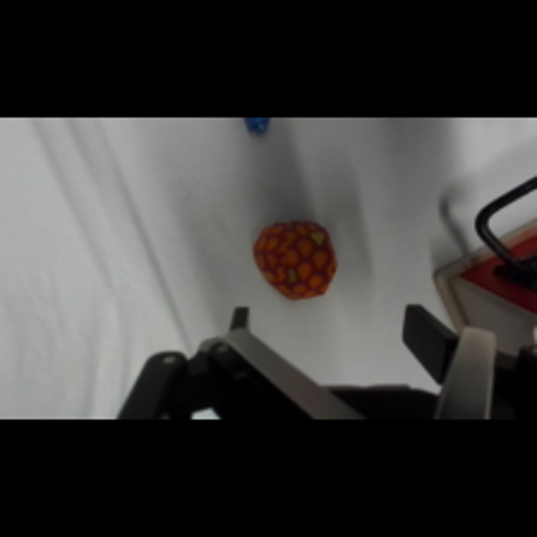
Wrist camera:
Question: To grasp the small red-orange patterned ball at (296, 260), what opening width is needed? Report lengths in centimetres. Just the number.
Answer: 6.2

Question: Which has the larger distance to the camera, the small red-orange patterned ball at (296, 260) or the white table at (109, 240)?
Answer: white table

